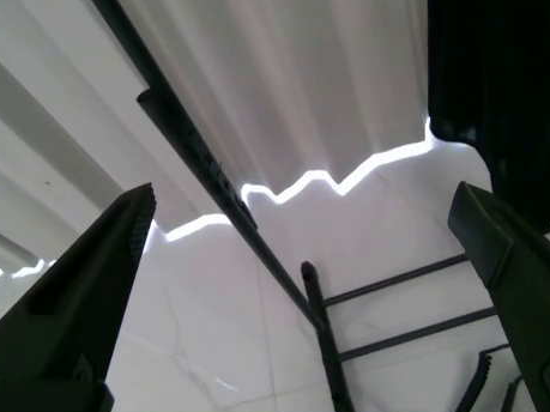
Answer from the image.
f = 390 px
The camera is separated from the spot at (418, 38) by 933 millimetres.
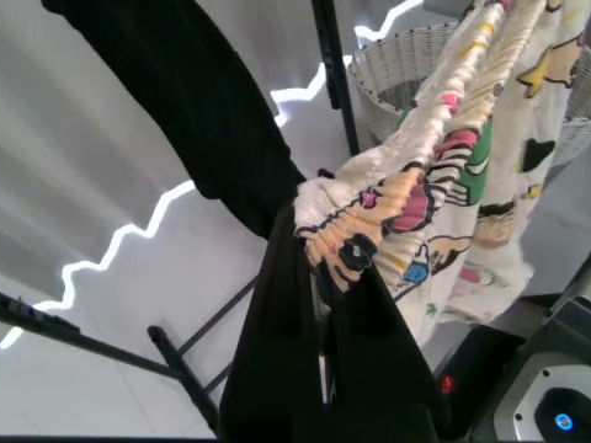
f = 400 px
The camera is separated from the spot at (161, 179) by 1238 millimetres.
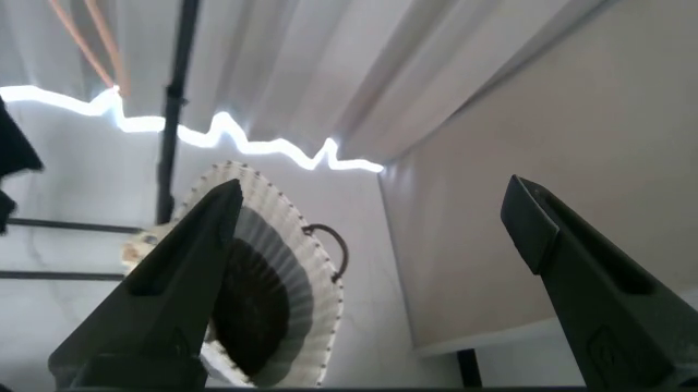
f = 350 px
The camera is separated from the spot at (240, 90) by 1112 millimetres.
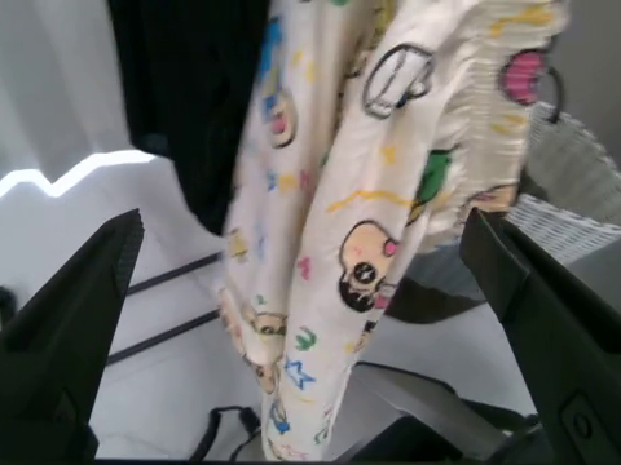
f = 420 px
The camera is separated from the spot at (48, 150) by 980 millimetres.
